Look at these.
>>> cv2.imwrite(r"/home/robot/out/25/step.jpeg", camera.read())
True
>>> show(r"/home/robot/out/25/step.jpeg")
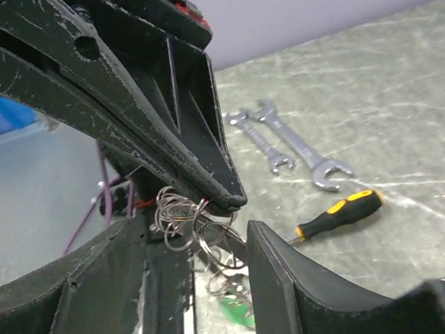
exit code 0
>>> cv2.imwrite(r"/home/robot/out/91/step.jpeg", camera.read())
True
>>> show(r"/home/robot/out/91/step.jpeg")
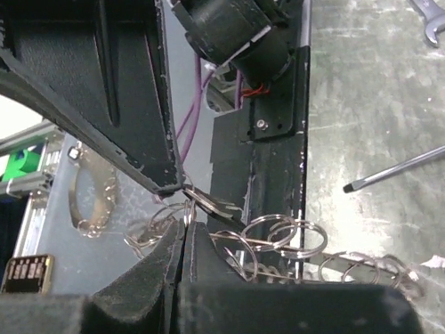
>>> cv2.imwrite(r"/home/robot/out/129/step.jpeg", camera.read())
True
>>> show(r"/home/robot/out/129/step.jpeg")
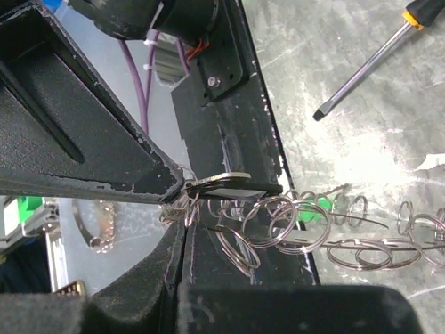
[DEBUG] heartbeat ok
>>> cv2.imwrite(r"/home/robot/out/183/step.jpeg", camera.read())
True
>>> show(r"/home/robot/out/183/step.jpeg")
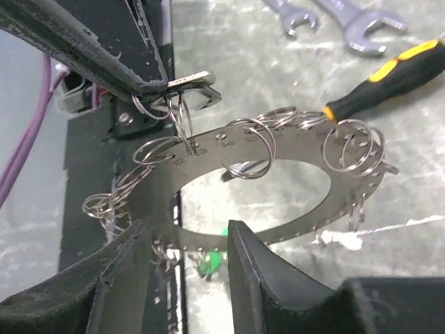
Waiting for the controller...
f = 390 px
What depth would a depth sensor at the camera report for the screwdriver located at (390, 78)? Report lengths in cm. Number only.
30.1
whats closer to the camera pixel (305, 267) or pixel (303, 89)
pixel (305, 267)
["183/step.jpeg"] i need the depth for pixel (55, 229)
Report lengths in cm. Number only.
35.9
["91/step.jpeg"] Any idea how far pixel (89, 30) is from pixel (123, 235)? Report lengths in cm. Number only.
41.9
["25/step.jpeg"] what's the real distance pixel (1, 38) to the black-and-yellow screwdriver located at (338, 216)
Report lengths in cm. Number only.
38.4
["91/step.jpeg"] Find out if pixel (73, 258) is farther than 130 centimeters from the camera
no
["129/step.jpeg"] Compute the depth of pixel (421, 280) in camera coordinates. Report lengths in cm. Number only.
27.2
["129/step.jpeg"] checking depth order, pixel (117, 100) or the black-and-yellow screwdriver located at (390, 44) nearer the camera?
pixel (117, 100)
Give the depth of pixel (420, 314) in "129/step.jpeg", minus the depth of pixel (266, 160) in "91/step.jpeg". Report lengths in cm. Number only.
-16.9
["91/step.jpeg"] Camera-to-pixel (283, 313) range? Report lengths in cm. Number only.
3.3
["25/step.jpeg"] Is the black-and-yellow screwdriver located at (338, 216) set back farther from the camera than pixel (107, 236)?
yes
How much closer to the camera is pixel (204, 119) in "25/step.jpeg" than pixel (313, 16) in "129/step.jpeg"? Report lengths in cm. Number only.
17.2
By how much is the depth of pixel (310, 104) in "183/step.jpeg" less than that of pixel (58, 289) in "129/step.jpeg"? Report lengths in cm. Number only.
36.4
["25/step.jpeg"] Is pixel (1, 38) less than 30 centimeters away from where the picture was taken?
yes
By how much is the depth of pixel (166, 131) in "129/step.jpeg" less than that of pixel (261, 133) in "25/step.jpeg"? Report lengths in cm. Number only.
11.8
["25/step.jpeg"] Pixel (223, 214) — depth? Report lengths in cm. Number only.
15.3
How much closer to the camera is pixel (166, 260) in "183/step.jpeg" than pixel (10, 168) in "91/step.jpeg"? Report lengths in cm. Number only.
52.7
